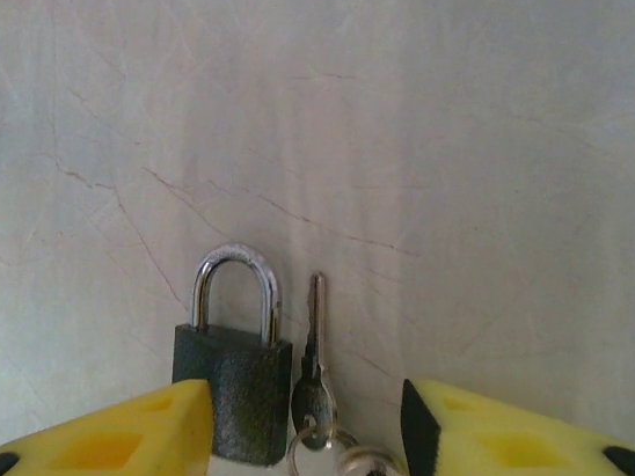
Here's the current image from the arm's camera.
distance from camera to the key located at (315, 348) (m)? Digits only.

0.107

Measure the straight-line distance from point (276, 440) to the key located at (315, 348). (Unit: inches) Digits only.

0.9

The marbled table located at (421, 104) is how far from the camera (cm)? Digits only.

9.7

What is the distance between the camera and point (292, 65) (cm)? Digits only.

11.3

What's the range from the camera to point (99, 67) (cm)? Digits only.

15.1

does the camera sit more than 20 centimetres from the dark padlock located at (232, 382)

No.

